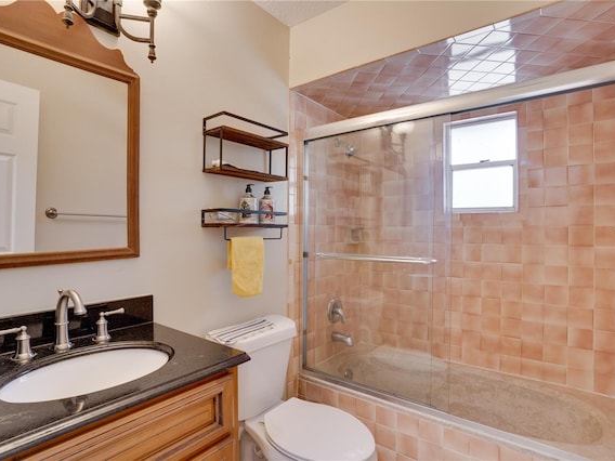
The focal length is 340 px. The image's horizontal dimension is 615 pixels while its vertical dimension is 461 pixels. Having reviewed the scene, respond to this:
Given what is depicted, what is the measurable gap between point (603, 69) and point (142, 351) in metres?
1.99

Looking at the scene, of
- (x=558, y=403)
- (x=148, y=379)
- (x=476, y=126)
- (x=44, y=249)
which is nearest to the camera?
(x=148, y=379)

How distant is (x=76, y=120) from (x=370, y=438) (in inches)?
65.8

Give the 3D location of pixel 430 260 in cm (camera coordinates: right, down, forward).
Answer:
(71, 17, 195)

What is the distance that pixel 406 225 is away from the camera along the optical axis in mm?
2053

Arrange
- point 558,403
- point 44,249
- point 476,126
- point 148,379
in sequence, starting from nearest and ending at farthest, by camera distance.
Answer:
point 148,379
point 44,249
point 558,403
point 476,126

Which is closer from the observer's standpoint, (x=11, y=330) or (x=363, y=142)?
(x=11, y=330)

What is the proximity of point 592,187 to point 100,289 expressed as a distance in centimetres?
258

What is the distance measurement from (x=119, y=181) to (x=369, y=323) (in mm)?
1731

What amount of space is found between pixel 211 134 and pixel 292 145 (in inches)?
25.3

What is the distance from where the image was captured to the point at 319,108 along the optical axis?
7.71 ft

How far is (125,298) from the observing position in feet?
4.29

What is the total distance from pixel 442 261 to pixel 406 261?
0.20 metres

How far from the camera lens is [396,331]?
2213mm

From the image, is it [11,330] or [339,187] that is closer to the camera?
[11,330]

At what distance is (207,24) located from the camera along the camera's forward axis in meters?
1.63

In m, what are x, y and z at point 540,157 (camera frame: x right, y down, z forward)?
(1.48, -0.46, 2.15)

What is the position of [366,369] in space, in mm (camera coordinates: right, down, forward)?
(363, 855, 2085)

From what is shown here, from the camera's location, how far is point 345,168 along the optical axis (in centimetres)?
227

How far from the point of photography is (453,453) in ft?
5.12

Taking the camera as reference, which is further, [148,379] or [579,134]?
[579,134]

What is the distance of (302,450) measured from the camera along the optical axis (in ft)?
4.32

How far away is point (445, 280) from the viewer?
213cm
